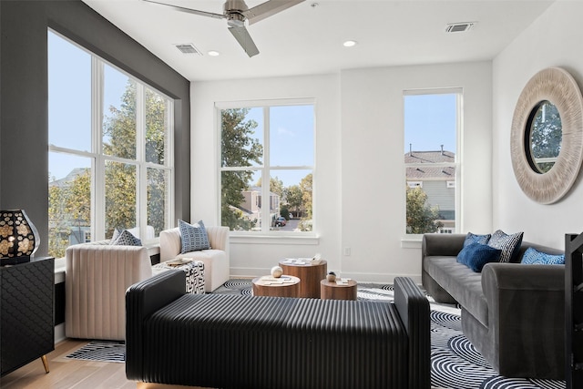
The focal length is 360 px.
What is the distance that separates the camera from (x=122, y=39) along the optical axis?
382 cm

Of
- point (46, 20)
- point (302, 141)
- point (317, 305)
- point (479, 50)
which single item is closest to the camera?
point (317, 305)

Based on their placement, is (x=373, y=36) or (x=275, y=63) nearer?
(x=373, y=36)

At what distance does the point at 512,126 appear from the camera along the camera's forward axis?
12.8ft

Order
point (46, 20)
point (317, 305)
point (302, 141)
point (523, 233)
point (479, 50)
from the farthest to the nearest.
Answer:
point (302, 141) > point (479, 50) > point (523, 233) > point (46, 20) > point (317, 305)

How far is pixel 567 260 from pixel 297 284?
2.09m

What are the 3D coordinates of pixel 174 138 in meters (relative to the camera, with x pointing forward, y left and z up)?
(5.24, 1.72, 0.83)

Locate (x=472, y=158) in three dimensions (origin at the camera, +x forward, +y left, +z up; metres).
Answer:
(4.67, -2.37, 0.47)

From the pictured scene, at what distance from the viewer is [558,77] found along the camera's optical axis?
3025 millimetres

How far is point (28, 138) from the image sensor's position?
2666mm

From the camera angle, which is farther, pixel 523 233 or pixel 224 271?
pixel 224 271

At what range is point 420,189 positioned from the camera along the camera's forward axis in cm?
489

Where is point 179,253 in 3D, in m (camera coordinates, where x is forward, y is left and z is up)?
(4.50, 1.41, -0.75)

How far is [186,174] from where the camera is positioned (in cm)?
538

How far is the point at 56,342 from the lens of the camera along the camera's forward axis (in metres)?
2.84

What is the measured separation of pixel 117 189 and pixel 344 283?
2.68 m

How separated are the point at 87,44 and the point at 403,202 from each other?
402 cm

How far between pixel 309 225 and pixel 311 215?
0.15 m

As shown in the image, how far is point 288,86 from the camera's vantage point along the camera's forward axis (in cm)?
524

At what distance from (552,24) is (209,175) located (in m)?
4.43

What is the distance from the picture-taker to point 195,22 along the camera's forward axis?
11.6 feet

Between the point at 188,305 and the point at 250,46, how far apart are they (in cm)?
196

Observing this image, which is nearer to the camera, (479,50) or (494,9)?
(494,9)
